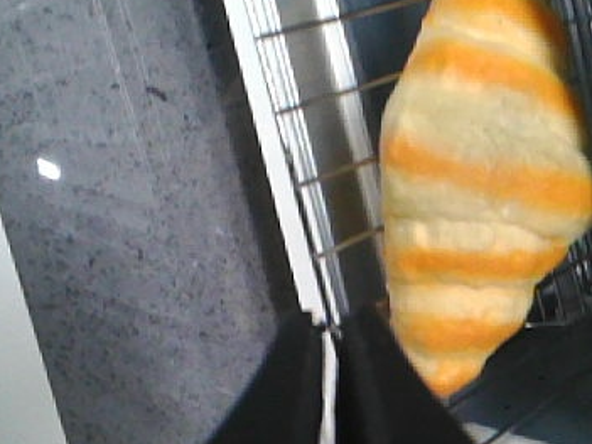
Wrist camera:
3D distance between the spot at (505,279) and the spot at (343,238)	3.0 inches
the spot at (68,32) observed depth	10.8 inches
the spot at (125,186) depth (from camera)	11.3 inches
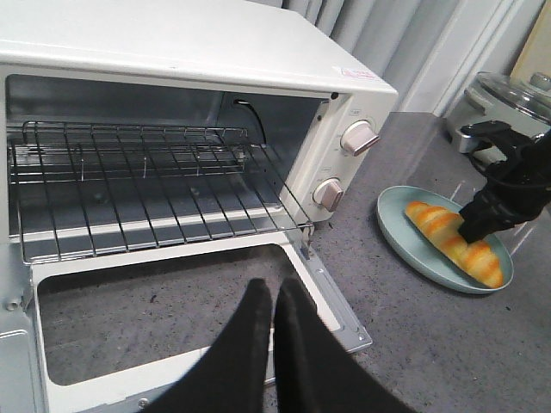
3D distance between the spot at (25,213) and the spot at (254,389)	14.1 inches
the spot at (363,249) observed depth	20.4 inches
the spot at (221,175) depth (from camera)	20.8 inches
